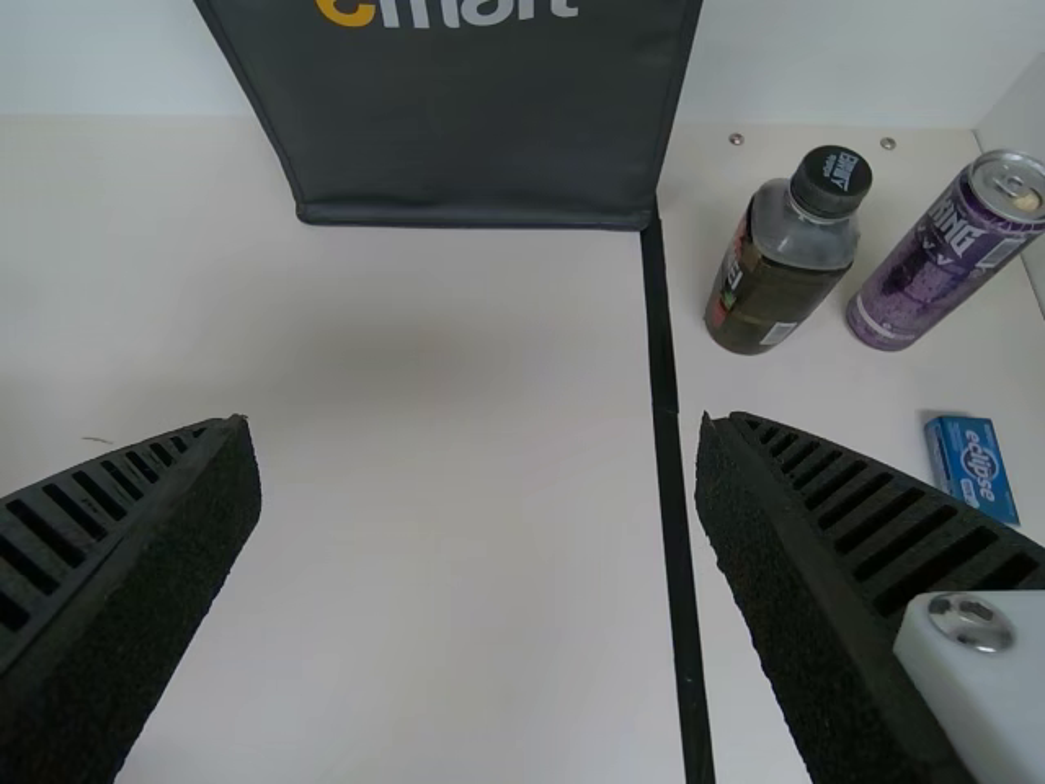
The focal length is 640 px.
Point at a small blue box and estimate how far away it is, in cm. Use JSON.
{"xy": [973, 469], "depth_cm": 43.6}
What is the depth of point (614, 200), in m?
0.513
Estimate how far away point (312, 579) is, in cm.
42.0
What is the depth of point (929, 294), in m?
0.428
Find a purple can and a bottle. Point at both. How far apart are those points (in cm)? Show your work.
Purple can: at (947, 253), depth: about 39.9 cm
Bottle: at (784, 253), depth: about 38.6 cm
Gap in the image plane: about 10.9 cm
Depth gap = 39.9 - 38.6 = 1.3 cm
Distance = sqrt(gap in the image plane^2 + depth gap^2) = sqrt(10.9^2 + 1.3^2) = 11.0 cm
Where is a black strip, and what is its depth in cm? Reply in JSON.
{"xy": [668, 440], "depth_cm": 46.4}
